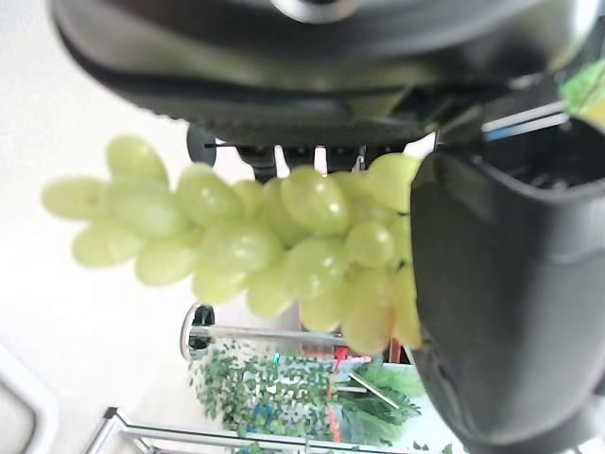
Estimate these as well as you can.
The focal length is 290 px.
The camera is separated from the surface at (296, 182) by 8.8 centimetres.
A straight line from the surface at (78, 217) to the surface at (360, 84) would be 9.5 centimetres long.
Relative to the camera, the surface at (22, 431) sits at a depth of 66.1 centimetres.
From the camera's viewpoint, the farther of the surface at (212, 383) and the surface at (86, 243) is the surface at (212, 383).
As the crow flies, the surface at (296, 182) to the surface at (212, 383) is 174.9 centimetres.
The surface at (86, 243) and the surface at (127, 256) sit about 1.2 centimetres from each other.
Seen from the camera, of the surface at (78, 217) and the surface at (360, 84) the further one is the surface at (78, 217).
